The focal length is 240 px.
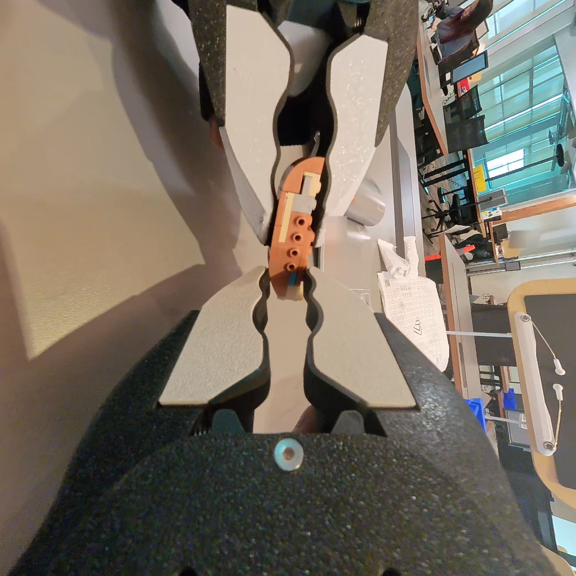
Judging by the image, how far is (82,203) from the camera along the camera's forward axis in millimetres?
122

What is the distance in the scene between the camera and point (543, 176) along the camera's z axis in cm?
497.0

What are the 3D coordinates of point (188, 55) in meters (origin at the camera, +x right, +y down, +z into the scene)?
(-0.073, -0.171, 0.178)

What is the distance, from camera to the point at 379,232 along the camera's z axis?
40.8 cm

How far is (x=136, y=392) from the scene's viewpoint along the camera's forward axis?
65 millimetres

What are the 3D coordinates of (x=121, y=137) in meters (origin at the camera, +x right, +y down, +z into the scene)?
(-0.095, -0.086, 0.138)

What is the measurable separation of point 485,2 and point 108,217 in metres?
3.722

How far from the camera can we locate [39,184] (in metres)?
0.111

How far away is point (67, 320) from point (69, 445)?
5.5cm

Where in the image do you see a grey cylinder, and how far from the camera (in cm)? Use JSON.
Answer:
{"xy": [369, 205], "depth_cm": 30.9}

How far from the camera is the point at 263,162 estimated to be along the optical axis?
109 millimetres

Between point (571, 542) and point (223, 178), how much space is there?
18.197ft

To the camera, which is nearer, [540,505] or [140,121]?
[140,121]

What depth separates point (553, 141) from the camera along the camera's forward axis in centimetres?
499.2

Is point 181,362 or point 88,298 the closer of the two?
point 181,362

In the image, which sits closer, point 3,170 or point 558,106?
point 3,170

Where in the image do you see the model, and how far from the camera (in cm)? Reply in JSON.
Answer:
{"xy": [293, 237], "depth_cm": 11.9}

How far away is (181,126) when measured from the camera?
16.7 centimetres

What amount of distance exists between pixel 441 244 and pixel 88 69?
71.53 inches

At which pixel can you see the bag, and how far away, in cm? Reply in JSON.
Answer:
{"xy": [411, 318], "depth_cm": 40.3}
